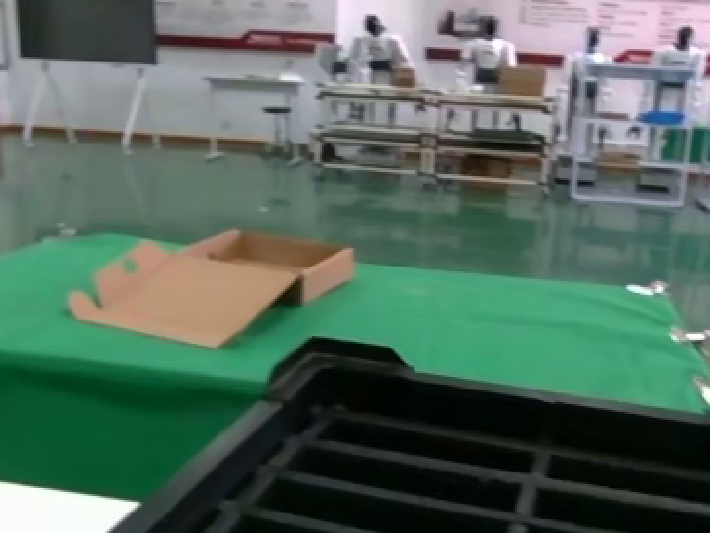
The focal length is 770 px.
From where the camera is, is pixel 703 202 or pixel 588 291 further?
pixel 703 202

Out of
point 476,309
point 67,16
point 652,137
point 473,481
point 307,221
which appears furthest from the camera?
point 67,16

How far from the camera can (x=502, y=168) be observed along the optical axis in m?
7.35

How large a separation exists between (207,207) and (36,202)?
1216 mm

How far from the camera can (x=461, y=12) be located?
324.51 inches

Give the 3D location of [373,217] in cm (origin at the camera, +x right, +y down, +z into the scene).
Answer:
(15.0, -36.9, 591.2)

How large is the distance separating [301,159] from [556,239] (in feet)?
11.92

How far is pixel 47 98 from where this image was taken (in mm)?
9088

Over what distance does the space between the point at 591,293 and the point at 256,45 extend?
26.120ft

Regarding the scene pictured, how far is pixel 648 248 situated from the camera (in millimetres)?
5390

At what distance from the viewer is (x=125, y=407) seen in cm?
97.0

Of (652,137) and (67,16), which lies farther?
(67,16)

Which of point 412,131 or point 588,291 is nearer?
point 588,291

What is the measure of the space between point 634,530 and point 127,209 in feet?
18.70

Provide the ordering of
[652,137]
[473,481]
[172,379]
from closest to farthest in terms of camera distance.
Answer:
[473,481]
[172,379]
[652,137]

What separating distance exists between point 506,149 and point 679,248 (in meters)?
2.12

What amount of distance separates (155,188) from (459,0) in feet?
12.81

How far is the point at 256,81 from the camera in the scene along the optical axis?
27.473 ft

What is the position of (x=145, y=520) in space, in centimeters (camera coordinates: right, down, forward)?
(-9.3, 11.3, 34.4)

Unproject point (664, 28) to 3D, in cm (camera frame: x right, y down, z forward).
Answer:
(320.3, -247.1, 776.6)

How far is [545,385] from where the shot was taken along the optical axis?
929 millimetres

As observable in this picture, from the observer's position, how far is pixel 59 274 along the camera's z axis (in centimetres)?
131.9

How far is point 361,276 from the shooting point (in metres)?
1.38
